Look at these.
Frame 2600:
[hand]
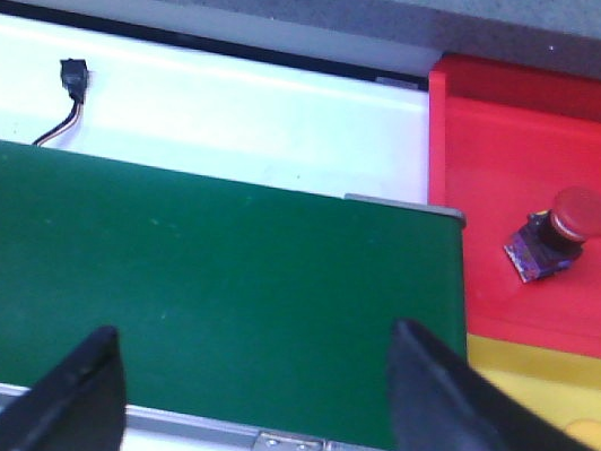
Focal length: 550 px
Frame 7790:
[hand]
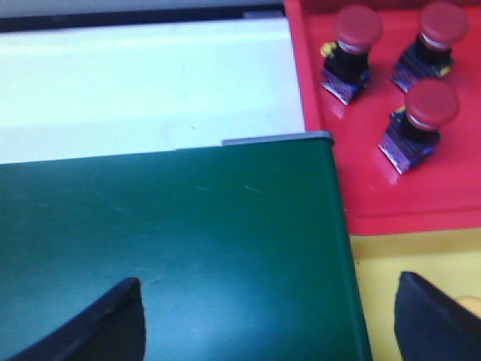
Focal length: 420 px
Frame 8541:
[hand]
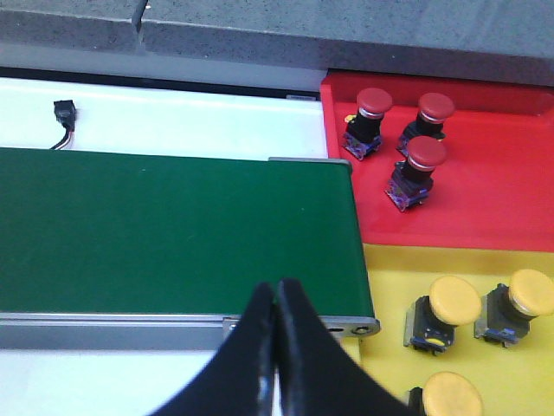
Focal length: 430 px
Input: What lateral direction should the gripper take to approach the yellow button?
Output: right
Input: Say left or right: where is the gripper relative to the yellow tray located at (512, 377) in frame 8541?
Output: left
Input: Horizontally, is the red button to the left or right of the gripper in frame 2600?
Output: right
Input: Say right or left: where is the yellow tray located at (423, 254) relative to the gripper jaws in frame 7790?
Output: right
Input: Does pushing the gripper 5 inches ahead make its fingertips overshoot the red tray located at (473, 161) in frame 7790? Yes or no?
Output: no
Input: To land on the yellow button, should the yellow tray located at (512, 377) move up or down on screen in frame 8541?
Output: up
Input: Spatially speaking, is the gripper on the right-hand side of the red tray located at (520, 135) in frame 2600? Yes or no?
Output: no
